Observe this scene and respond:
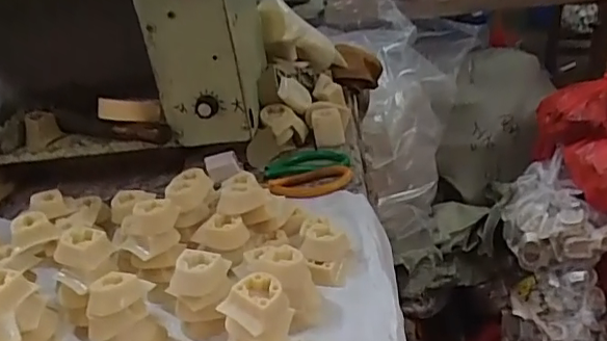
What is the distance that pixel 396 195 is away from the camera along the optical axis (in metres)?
1.185

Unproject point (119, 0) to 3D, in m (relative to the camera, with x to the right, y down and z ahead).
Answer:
(-0.206, -0.190, 0.656)

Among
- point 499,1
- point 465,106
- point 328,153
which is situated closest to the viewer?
point 328,153

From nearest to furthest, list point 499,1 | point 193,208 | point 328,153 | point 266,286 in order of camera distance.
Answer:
point 266,286
point 193,208
point 328,153
point 499,1

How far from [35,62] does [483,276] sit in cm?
98.9

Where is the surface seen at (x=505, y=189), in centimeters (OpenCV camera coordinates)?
(45.0, 4.3, 130.7)

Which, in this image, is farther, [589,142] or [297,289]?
[589,142]

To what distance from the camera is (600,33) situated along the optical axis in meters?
2.292

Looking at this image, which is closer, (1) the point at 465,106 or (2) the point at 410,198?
(2) the point at 410,198

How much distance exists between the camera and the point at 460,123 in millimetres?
1386

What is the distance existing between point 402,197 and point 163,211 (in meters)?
0.769

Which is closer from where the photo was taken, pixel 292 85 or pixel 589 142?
pixel 292 85

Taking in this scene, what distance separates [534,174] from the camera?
131.5 centimetres

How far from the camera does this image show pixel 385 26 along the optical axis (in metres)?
1.465

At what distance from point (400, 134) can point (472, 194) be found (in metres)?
0.265

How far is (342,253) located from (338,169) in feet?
0.597

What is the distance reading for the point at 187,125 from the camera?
0.697 metres

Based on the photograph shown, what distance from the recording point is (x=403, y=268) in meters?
1.129

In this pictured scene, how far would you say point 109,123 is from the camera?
0.734 m

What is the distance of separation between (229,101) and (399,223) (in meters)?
0.608

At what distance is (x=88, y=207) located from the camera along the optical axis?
62.0 cm

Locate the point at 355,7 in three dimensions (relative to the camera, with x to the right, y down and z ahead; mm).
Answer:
(134, -416, 1500)

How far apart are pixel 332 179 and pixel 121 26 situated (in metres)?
0.311
